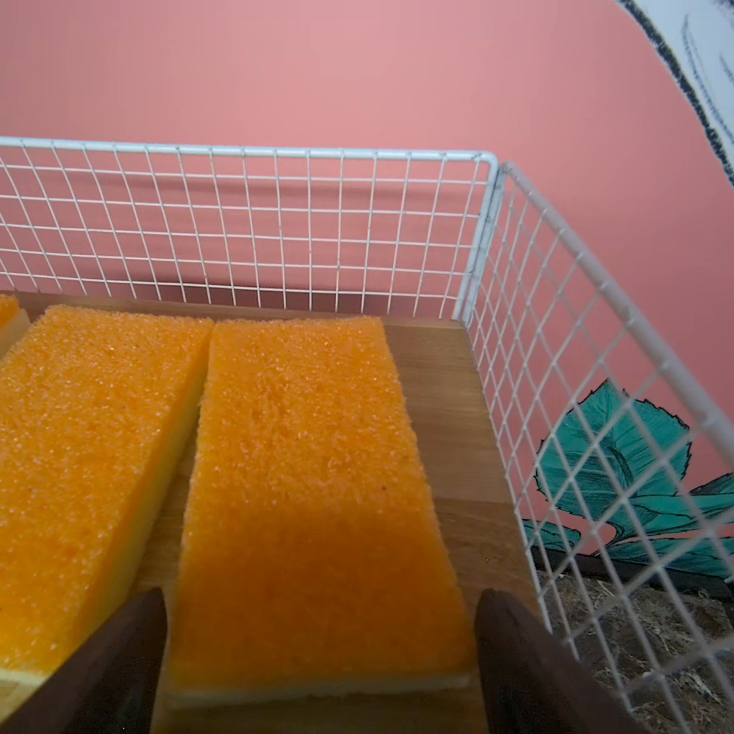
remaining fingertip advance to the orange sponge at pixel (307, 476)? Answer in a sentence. Ignoring sideways offset, the orange sponge at pixel (307, 476) is ahead of the fingertips along the approach axis by 29 millimeters.
